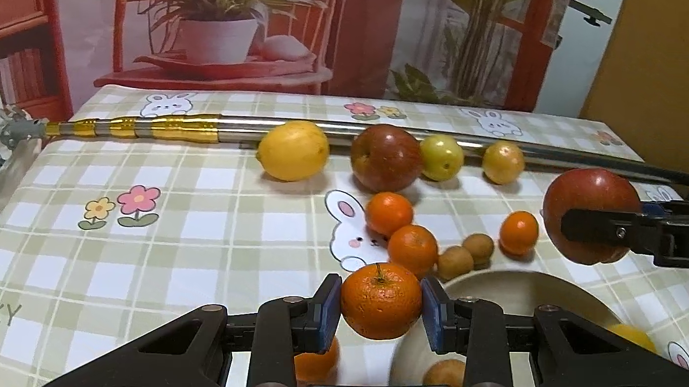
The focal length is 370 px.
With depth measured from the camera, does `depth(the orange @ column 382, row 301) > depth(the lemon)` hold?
No
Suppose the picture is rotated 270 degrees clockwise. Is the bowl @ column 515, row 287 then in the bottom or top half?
Top
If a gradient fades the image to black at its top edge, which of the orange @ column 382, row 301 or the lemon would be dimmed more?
The lemon
